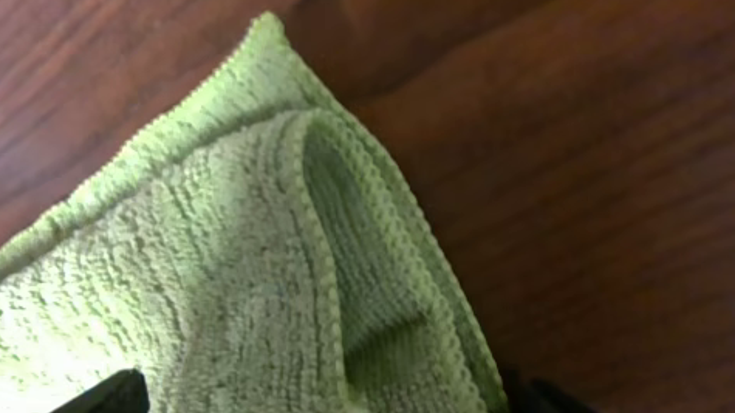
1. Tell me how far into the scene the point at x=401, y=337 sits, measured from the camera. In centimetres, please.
9.2 centimetres
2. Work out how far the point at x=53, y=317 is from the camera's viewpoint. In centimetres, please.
11.3 centimetres
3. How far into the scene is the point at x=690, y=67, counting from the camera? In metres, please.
0.085 metres
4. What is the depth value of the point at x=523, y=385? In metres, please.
0.096 metres
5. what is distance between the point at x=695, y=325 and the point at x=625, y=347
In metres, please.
0.011 metres
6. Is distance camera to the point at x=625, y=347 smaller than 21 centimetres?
Yes
